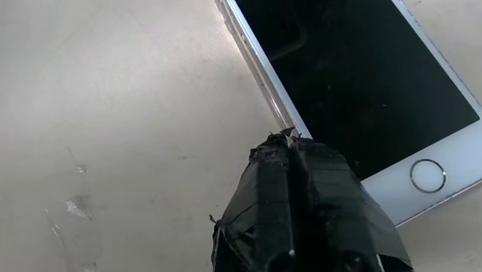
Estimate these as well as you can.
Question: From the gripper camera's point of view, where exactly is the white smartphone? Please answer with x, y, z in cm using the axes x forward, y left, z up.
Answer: (11.2, -3.1, 1.9)

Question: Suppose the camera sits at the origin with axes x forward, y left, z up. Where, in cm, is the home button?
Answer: (10.0, -5.2, -1.5)

